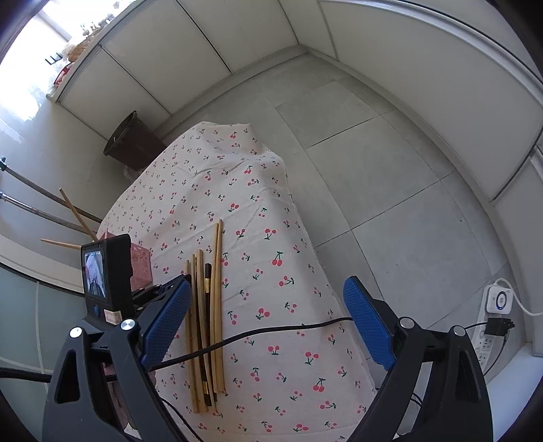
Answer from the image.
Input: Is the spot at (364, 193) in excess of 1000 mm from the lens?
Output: No.
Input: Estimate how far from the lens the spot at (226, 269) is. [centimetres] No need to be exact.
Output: 27 cm.
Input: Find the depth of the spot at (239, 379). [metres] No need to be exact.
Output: 0.20 m.
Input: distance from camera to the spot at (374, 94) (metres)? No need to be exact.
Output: 0.59 m.
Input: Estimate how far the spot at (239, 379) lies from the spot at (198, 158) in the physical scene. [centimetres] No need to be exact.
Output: 37 cm.
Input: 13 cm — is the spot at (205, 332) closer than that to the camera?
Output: No.
